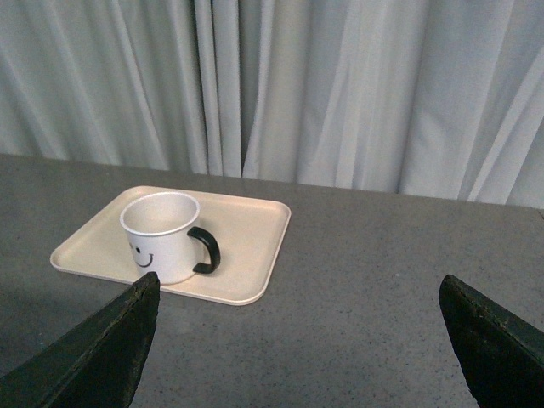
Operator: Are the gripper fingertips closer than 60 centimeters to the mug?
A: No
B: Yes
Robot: B
